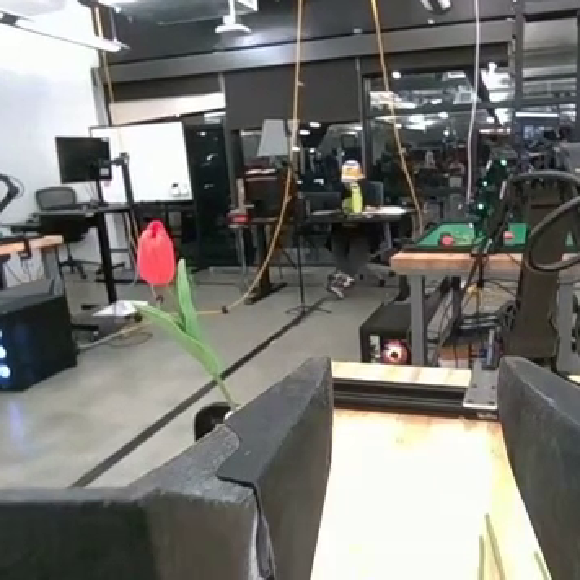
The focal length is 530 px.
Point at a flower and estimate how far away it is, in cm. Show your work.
Position in the image: (157, 264)
Opposite edges: (156, 220), (156, 285)
Apparent size = 285 - 220 = 65 px
Physical size ≈ 5.3 cm
Distance from the camera = focal length × physical size / apparent size = 530 × 5.3 / 65 = 43.2 cm
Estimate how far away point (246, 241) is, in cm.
536.7
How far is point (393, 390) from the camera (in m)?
0.866
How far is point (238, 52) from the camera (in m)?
5.166
